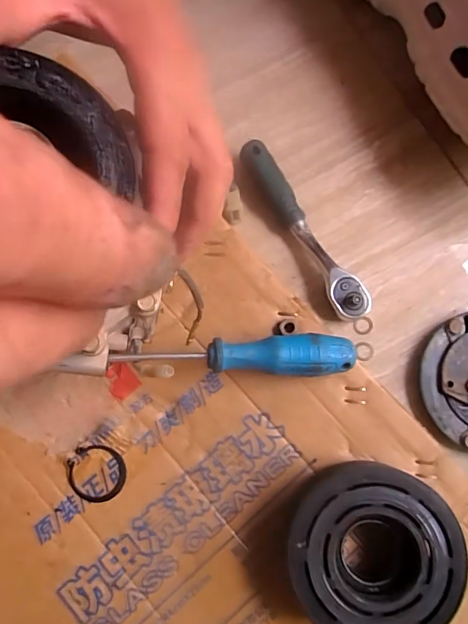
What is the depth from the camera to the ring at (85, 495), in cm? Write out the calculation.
Edges: (66, 473), (127, 473)
Physical size across the view ≈ 4.2 cm
Size in pixels = 127 - 66 = 61 px
Focal length ≈ 440 px
Distance from the camera = focal length · physical size / size in pixels = 440 · 4.2 / 61 = 30.3 cm
